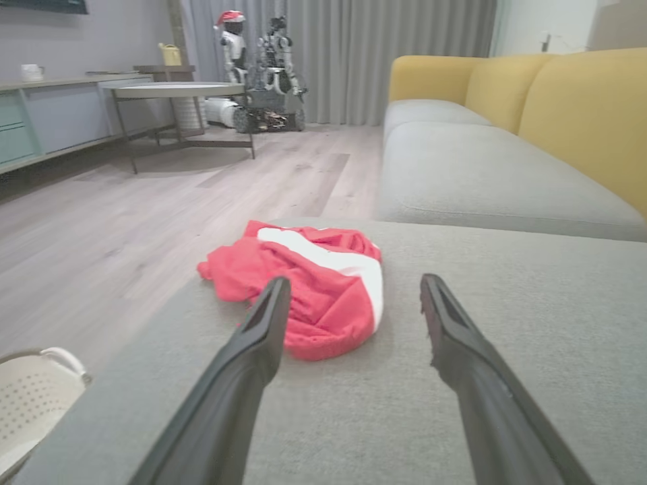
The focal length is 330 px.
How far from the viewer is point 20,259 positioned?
120.7cm

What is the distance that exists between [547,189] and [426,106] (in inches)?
66.33

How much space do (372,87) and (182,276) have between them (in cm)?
323.2

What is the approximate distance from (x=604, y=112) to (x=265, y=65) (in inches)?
121.59

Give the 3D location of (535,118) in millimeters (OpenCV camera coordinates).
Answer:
(890, -523, 1311)

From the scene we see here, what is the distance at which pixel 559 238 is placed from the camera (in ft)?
1.467

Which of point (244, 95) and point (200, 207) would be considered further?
point (244, 95)

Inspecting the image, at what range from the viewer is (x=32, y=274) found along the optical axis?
43.85 inches

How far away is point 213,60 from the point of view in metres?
3.737

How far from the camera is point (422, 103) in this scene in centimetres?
230.1

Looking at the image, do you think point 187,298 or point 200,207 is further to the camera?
point 200,207

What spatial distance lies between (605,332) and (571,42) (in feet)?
6.745

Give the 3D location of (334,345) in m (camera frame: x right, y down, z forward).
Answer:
(0.009, 0.084, 0.262)

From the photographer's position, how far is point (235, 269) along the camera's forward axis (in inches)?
13.89

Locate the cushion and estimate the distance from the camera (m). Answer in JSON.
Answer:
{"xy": [474, 171], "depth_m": 0.775}

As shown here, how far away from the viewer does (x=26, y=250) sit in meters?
1.257

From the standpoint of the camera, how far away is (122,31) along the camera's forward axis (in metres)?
2.682

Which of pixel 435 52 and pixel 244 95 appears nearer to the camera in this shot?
pixel 244 95
